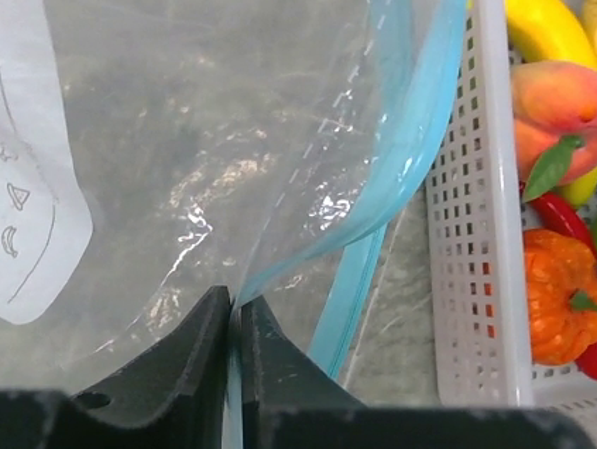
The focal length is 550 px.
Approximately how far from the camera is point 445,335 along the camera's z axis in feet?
1.079

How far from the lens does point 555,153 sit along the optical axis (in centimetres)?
32.1

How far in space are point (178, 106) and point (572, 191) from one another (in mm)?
264

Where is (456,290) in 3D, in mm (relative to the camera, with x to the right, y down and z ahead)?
(86, 36, 310)

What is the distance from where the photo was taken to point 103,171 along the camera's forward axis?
28.5cm

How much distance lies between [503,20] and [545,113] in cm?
8.2

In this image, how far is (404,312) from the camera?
0.348 metres

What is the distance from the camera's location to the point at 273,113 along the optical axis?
326 millimetres

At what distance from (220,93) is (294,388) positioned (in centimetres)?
25.8

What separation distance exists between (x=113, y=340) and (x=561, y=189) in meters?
0.305

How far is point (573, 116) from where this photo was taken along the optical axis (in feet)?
1.033

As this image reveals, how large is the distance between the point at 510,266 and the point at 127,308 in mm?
185

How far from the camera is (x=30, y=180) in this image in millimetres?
265

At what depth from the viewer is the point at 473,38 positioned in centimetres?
27.5

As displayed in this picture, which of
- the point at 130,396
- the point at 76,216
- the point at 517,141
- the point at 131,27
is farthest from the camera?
the point at 517,141

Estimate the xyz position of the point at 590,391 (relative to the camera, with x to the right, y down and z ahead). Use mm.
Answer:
(202, 116, 393)

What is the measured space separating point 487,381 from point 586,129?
0.502ft

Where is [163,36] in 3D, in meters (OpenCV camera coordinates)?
(-0.076, -0.105, 0.305)

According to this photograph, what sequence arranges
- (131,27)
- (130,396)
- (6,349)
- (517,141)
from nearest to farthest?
(130,396), (6,349), (131,27), (517,141)

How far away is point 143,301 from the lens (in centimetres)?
28.3

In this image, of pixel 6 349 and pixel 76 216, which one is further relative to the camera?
pixel 76 216
